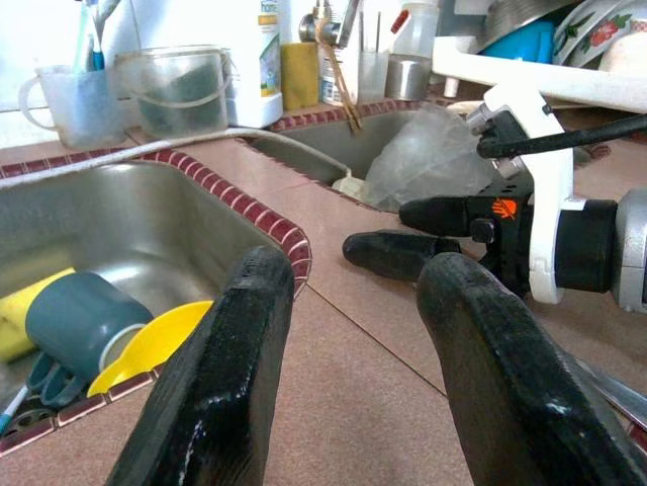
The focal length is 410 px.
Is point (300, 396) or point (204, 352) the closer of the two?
point (204, 352)

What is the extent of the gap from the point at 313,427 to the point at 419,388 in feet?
0.17

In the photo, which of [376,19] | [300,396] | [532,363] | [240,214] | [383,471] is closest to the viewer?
[532,363]

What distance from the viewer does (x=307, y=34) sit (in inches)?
23.99

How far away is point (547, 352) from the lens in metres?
0.06

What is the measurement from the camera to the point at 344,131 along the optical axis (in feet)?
2.10

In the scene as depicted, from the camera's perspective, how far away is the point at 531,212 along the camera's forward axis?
0.665 ft

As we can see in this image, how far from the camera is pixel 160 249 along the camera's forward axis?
47.8 cm

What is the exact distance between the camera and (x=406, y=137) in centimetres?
65.8

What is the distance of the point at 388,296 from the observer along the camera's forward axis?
9.32 inches

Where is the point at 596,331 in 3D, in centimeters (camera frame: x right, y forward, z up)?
(14.2, 21.3, -4.8)

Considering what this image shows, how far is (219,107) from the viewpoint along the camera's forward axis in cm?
46.8

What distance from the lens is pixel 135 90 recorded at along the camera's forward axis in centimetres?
42.1

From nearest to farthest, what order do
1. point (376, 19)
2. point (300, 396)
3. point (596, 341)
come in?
1. point (300, 396)
2. point (596, 341)
3. point (376, 19)

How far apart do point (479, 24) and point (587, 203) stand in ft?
2.21

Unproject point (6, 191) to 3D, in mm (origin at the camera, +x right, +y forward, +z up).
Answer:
(-303, 382, 46)

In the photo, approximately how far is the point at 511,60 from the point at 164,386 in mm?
697

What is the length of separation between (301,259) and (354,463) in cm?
14.2

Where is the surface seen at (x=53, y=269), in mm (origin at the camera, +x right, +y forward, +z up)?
(-297, 438, -31)

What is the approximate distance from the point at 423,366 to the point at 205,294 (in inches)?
12.14

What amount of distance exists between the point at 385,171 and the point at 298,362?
0.47m

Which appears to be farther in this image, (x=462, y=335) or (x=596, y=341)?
(x=596, y=341)

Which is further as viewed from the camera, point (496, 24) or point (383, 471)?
point (496, 24)
